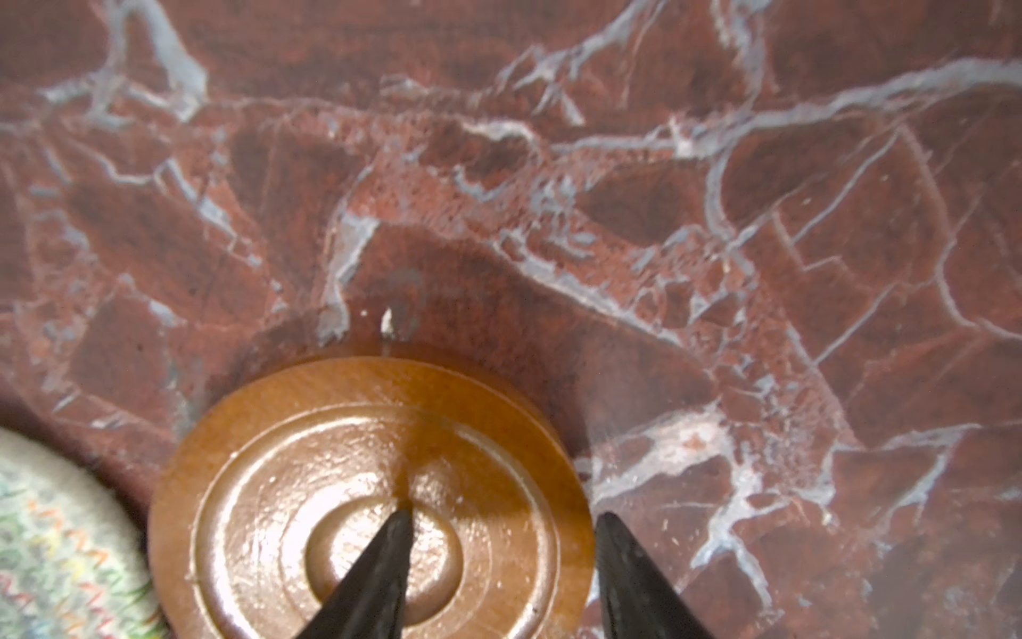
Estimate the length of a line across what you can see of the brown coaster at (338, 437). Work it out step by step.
True size: about 9.9 cm
Edges: (155, 497), (584, 497)
Size in pixels = 584 - 155 = 429 px
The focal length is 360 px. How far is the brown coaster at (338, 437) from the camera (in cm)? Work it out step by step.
Depth = focal length * true size / size in pixels = 360 * 9.9 / 429 = 8.3 cm
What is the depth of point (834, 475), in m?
0.11
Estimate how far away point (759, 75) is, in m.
0.08
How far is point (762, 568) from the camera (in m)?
0.11
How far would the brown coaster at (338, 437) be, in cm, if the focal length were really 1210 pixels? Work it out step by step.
Depth = focal length * true size / size in pixels = 1210 * 9.9 / 429 = 27.9 cm
